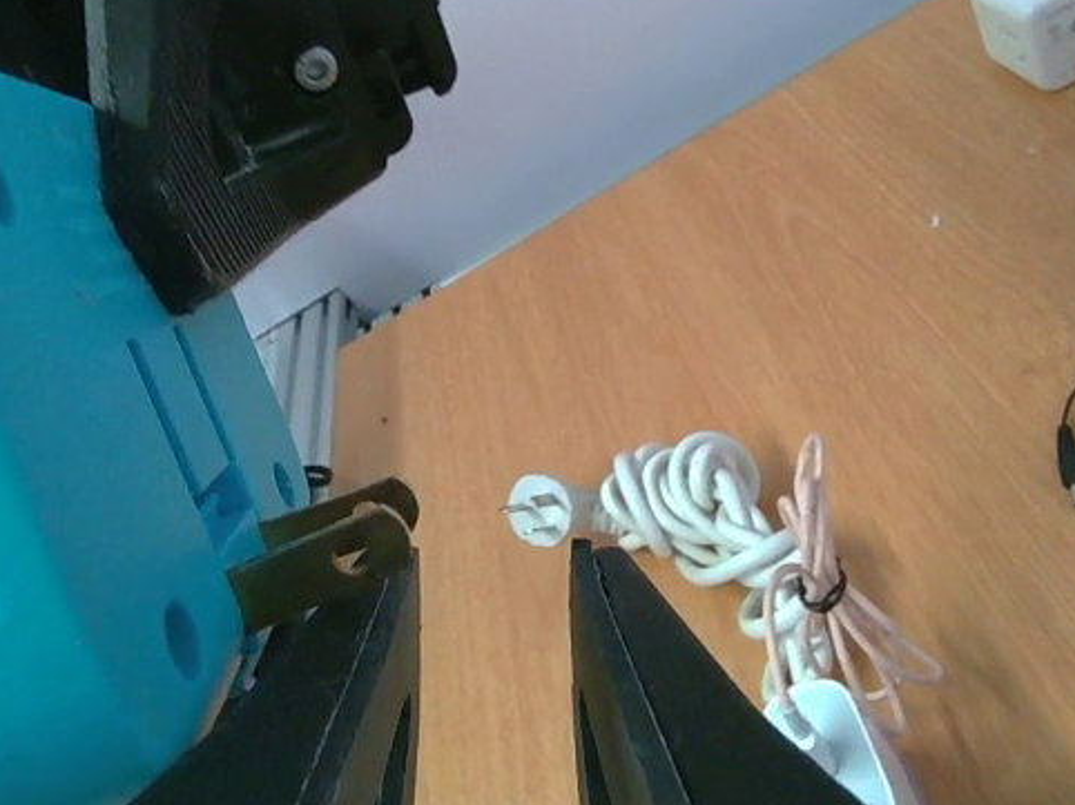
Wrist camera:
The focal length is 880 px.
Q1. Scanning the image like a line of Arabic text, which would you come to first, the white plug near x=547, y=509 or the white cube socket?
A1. the white cube socket

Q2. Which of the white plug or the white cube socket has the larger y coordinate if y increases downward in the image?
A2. the white plug

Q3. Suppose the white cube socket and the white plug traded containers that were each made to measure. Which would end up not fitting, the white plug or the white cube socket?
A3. the white cube socket

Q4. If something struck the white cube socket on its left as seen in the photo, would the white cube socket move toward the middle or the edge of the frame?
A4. the edge

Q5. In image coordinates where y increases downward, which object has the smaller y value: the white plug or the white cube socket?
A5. the white cube socket

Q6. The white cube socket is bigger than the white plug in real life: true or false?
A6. true

